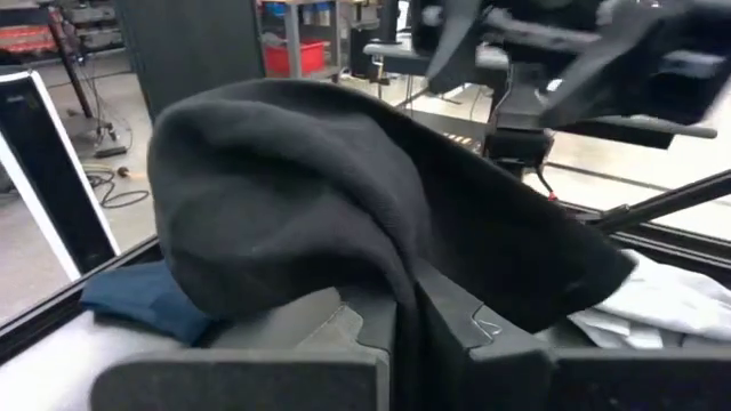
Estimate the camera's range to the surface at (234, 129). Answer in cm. ~9.9 cm
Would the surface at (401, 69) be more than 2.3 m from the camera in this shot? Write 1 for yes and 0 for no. 0
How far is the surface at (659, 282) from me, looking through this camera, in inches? ~15.7 in
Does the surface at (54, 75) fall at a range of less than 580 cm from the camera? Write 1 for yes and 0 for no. 1
